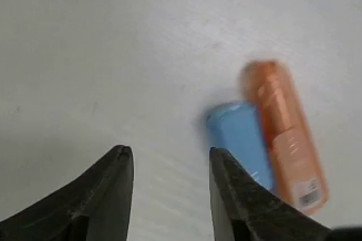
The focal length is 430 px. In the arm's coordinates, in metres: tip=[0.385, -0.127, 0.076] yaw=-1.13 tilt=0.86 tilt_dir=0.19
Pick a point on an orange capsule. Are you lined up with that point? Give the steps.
Orange capsule: pixel (286, 136)
Where the gripper would land if lowered straight down: (139, 134)
Gap right in the image ≈ 0.072 m
Gap up in the image ≈ -0.003 m
Image right, in the arm's axes = (cos(yaw), sin(yaw)) = (cos(-1.13), sin(-1.13)) = (0.427, -0.904)
Image up, in the arm's axes = (-sin(yaw), cos(yaw)) = (0.904, 0.427)
Move = gap right · image right + gap up · image up = 0.072 · (0.427, -0.904) + (-0.003) · (0.904, 0.427) = (0.028, -0.066) m
Goal = tip + move = (0.385, -0.127) + (0.028, -0.066) = (0.413, -0.193) m
Length of the move = √(0.028² + (-0.066)²) = 0.072 m
Lined up (within 0.02 m)? 0.072 ≥ 0.02, so no
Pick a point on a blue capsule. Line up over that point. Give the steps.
Blue capsule: pixel (236, 138)
Where the gripper would land if lowered straight down: (139, 134)
Gap right in the image ≈ 0.045 m
Gap up in the image ≈ -0.003 m
Image right, in the arm's axes = (cos(yaw), sin(yaw)) = (cos(-1.13), sin(-1.13)) = (0.427, -0.904)
Image up, in the arm's axes = (-sin(yaw), cos(yaw)) = (0.904, 0.427)
Move = gap right · image right + gap up · image up = 0.045 · (0.427, -0.904) + (-0.003) · (0.904, 0.427) = (0.017, -0.042) m
Goal = tip + move = (0.385, -0.127) + (0.017, -0.042) = (0.402, -0.169) m
Length of the move = √(0.017² + (-0.042)²) = 0.045 m
Lined up already (within 0.02 m)? 0.045 ≥ 0.02, so no
